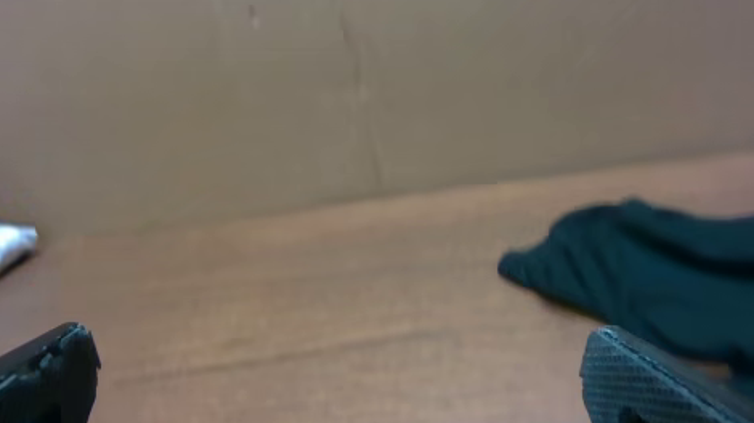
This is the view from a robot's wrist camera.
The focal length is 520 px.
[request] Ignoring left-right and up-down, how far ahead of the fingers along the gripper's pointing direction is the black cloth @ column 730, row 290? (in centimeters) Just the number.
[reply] 21.2
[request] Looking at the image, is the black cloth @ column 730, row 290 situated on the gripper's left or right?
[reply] right
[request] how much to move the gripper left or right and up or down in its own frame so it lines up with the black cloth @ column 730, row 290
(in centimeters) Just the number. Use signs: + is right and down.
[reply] [26.5, 15.3]
